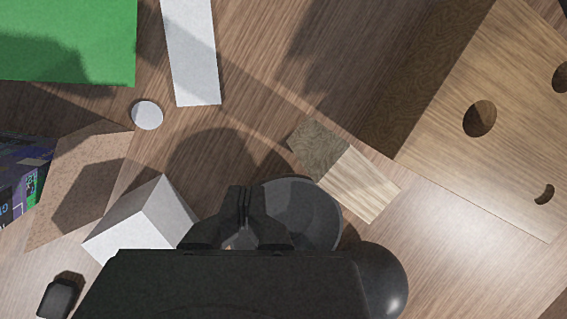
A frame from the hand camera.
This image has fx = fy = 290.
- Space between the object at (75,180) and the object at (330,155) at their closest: 10.8 cm
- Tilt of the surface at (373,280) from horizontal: 48 degrees
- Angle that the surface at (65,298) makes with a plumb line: 88 degrees
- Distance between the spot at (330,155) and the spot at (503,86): 12.2 cm
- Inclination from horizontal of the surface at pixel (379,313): 8 degrees
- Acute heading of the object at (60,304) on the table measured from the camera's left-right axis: 60 degrees
